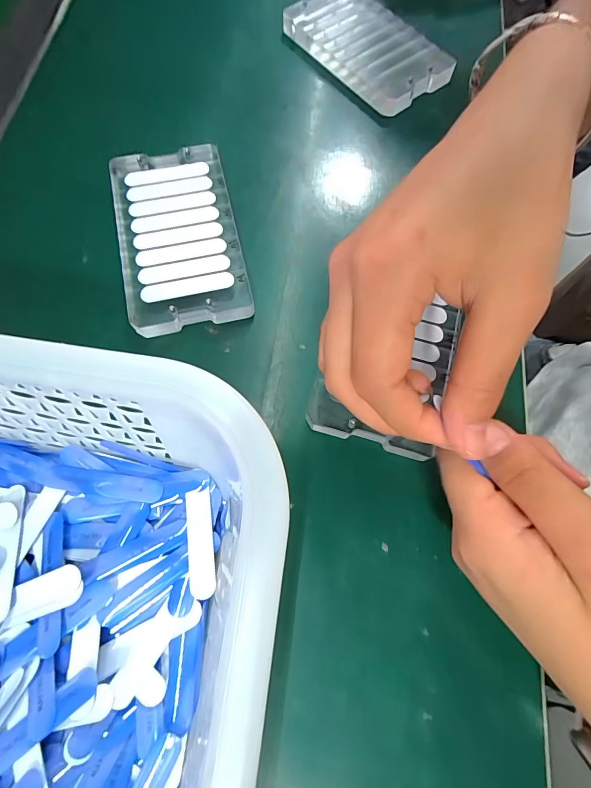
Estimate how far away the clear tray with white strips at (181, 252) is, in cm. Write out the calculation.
Edge pixels: (143, 153), (174, 334)
True size ≈ 11.2 cm
Apparent size = √((174 − 143)² + (334 − 153)²) = 184 px
Focal length ≈ 380 px
Distance from the camera = focal length × true size ÷ apparent size = 380 × 11.2 ÷ 184 = 23.1 cm
